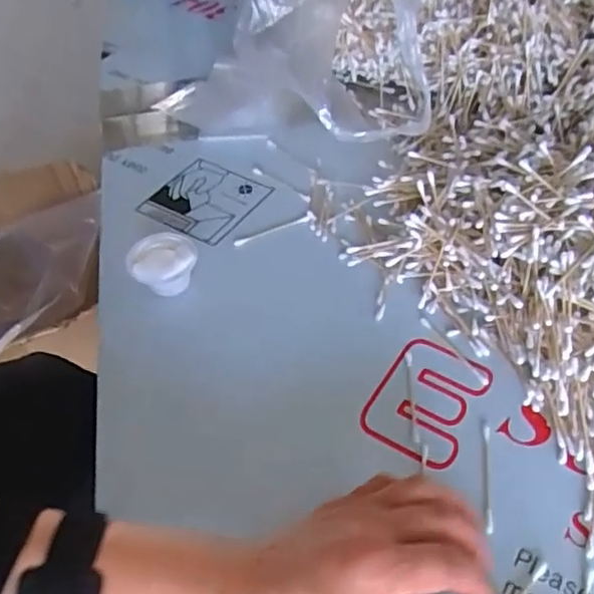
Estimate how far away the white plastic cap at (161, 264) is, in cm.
50.7
